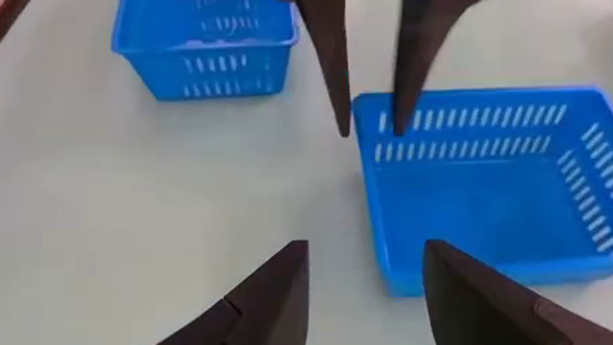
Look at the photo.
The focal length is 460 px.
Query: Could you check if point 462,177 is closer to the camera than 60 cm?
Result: yes
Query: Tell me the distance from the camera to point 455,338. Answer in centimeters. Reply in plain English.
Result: Along the camera's viewing axis, point 455,338 is 8.5 cm out.
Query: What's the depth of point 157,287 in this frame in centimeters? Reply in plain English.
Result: The distance between the lens and point 157,287 is 24.7 cm.
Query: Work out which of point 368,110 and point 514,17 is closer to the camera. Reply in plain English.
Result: Between point 368,110 and point 514,17, the one closer to the camera is point 368,110.
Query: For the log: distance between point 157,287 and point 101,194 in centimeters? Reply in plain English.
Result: Point 157,287 and point 101,194 are 7.3 cm apart.
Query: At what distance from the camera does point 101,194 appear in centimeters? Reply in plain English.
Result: The camera depth at point 101,194 is 28.2 cm.
